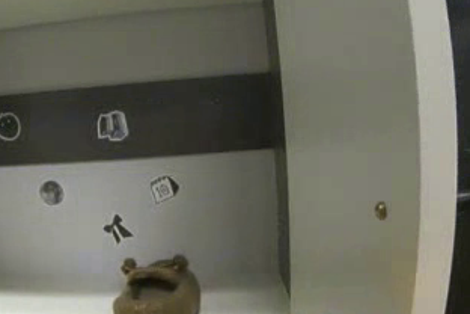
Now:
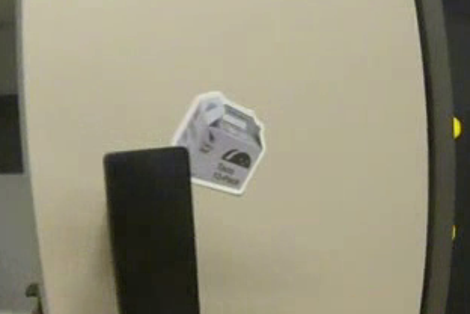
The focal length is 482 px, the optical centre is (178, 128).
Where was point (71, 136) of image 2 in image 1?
moved
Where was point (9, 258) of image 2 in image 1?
out of view
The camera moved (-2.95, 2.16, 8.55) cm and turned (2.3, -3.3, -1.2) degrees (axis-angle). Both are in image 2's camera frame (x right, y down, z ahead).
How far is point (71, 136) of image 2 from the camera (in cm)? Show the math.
In image 1: it moved, so can't triangulate
Estimated depth ≈ 23.4 cm
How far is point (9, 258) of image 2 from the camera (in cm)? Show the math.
In image 1: out of view, so can't triangulate
Estimated depth ≈ 64.8 cm
